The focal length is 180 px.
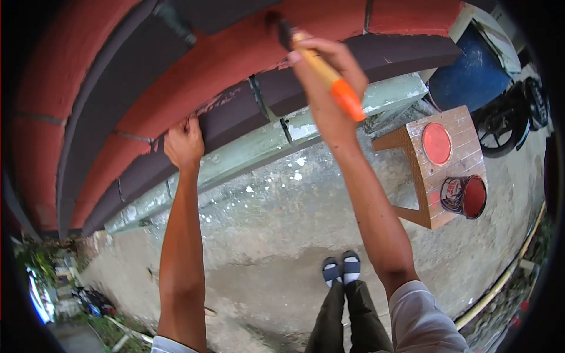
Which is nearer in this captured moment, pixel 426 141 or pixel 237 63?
pixel 237 63

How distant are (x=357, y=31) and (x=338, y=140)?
0.291 meters

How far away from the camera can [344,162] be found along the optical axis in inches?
8.98

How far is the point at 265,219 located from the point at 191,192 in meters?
0.876

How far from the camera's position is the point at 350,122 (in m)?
0.200

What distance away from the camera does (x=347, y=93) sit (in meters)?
0.166

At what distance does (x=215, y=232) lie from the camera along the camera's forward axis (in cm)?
124.7

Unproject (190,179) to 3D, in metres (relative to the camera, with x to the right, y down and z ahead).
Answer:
(-0.179, 0.003, 0.321)

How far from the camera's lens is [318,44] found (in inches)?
6.20

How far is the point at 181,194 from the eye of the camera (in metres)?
0.293

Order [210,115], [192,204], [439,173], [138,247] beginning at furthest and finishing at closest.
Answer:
1. [138,247]
2. [439,173]
3. [210,115]
4. [192,204]

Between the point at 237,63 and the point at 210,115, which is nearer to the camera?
the point at 237,63

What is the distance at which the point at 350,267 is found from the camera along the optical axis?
95.5 centimetres

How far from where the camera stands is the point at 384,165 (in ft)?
3.168

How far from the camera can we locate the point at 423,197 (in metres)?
0.554

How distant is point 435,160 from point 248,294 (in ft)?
4.749

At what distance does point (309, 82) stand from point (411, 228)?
45.71 inches

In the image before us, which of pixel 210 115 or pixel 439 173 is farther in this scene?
pixel 439 173

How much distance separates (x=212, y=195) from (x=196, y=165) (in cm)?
94.5

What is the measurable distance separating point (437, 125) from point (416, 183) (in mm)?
260

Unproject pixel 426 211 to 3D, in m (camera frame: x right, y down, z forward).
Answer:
(0.581, 0.138, 0.550)

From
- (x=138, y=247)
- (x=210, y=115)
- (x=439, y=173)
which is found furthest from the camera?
(x=138, y=247)

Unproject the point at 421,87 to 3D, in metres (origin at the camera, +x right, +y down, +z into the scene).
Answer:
(0.534, -0.347, 0.478)
